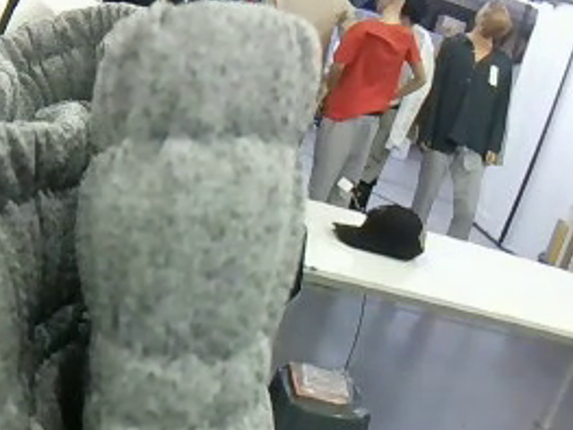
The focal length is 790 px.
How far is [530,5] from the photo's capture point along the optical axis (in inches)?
261.96

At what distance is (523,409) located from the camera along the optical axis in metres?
3.503

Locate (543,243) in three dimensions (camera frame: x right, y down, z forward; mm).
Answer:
(2014, 171, 5986)

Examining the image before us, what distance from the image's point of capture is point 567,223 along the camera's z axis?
17.063 ft

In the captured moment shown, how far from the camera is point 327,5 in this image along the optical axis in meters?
4.180

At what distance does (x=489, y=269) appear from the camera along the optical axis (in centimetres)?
227.0

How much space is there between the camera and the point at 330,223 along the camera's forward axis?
2.168 meters

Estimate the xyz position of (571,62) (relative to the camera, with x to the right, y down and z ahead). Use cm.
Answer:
(227.3, -125.7, 597.8)

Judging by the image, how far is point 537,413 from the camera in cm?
348.5

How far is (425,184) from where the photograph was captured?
186.76 inches

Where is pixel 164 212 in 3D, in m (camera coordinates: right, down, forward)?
(-0.010, 0.000, 0.067)

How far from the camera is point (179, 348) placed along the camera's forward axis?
69mm
